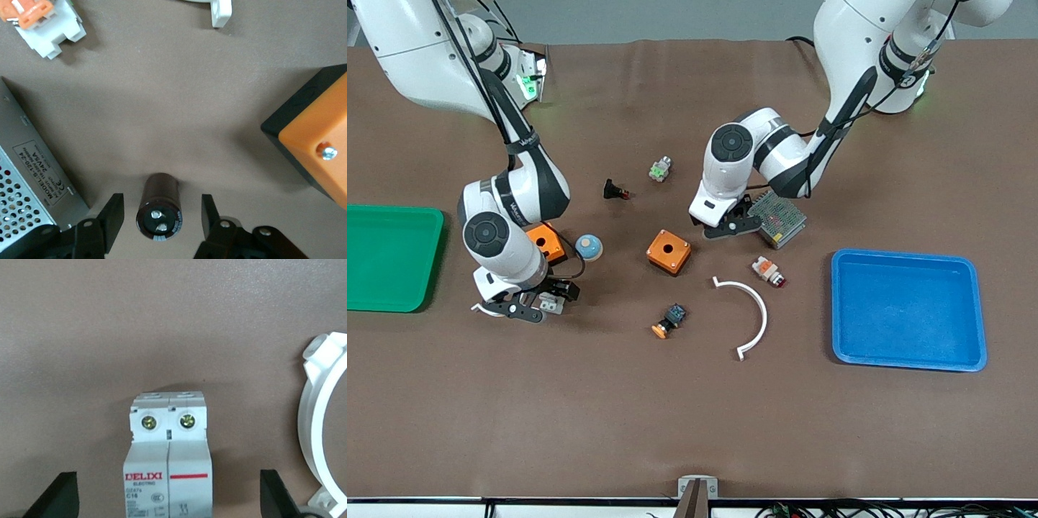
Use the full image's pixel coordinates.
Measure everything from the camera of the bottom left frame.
I need the offset from my fingertips to the white clip at pixel x=316, y=434 along my own left/right, up/down and forward/back axes.
A: 80 mm left, then 19 mm up, then 9 mm forward B: 80 mm right, then 19 mm up, then 9 mm forward
Answer:
B
Please report the distance between the fingertips and the circuit breaker at pixel x=168, y=486.
A: 65 mm B: 38 mm C: 22 mm D: 12 mm
Answer:
B
